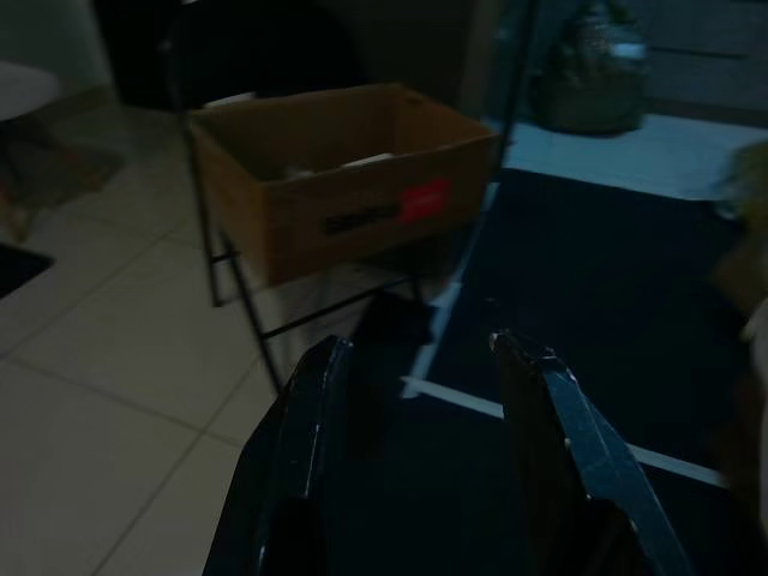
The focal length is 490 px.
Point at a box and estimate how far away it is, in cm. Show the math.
Position in the image: (379, 203)
Endpoints: (209, 203), (493, 142)
Size in pixels = √((493 - 209)² + (203 - 142)²) = 290 px
Physical size ≈ 49.6 cm
Distance = focal length · physical size / size in pixels = 490 · 49.6 / 290 = 83.8 cm
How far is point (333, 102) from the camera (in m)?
0.943
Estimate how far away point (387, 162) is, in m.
0.727
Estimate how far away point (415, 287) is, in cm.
115.0
